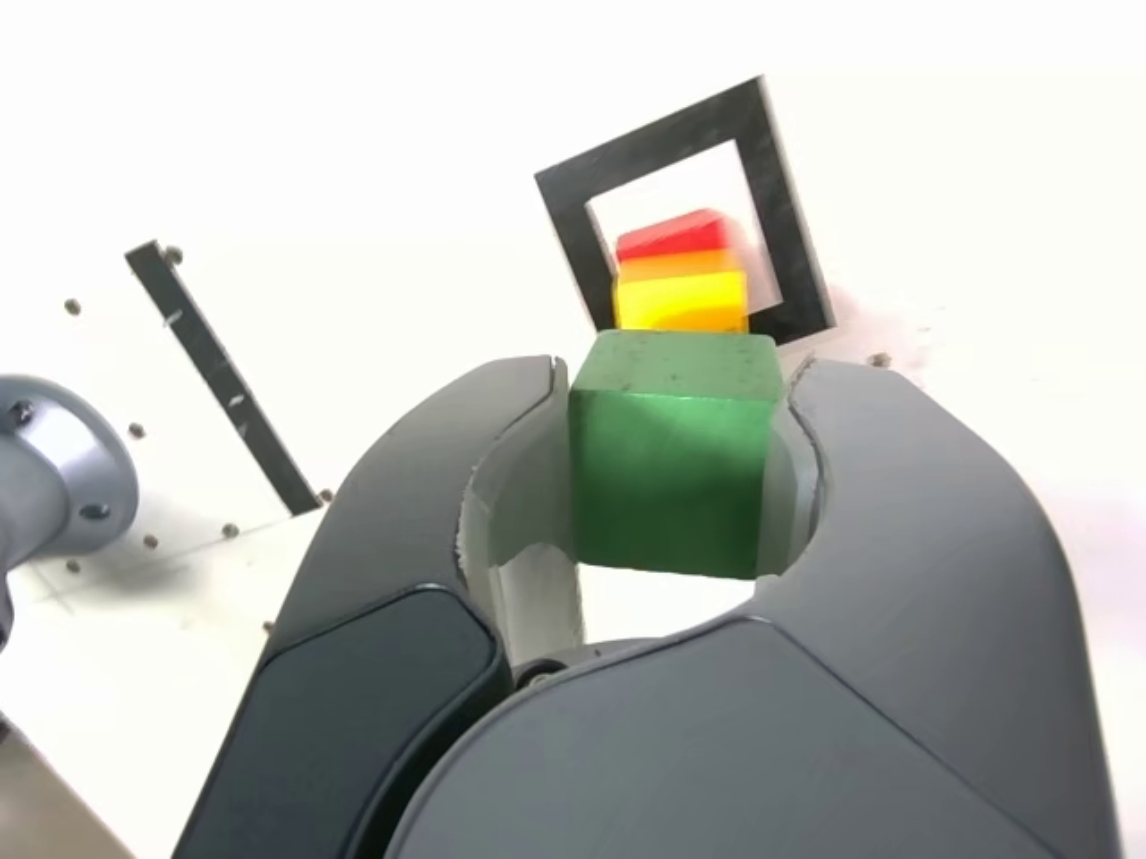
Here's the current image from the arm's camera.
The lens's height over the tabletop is 30.3 centimeters.
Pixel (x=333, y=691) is 25.5 centimeters above the tabletop.
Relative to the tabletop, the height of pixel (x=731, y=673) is 25.7 centimeters.
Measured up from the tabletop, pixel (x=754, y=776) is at 26.5 centimeters.
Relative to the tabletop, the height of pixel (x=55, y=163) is 0.0 centimeters.
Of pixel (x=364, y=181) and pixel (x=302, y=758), pixel (x=364, y=181) is lower.
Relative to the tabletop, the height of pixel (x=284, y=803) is 26.6 centimeters.
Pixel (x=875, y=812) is 26.8 centimeters above the tabletop.
